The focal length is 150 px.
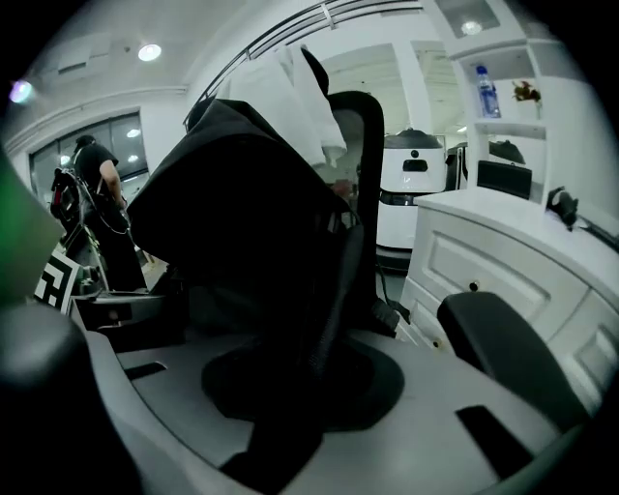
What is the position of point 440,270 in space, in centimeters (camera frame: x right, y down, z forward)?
(29.9, 4.1, 25.5)

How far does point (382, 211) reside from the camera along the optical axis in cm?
98.0

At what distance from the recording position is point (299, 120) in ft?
0.500

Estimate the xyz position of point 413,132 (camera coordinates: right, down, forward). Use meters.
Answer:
(0.731, -0.807, 0.690)

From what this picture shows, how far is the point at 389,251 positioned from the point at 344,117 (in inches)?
41.99

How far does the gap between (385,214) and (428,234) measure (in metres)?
0.812

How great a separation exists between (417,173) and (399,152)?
18.7 cm

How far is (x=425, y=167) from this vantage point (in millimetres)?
738

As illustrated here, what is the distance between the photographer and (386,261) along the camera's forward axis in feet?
3.483

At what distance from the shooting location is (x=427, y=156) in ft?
2.308

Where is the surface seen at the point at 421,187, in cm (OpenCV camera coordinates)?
(78.8, -44.1, 79.5)

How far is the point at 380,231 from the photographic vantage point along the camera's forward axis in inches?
41.05

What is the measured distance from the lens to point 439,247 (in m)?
0.247

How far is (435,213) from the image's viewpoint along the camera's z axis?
235 mm

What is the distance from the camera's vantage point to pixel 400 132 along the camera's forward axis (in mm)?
728
